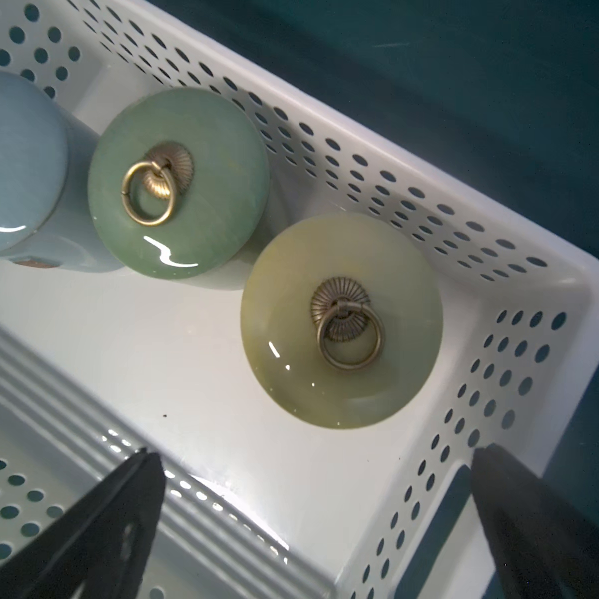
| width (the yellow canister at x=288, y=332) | 7.8 cm. |
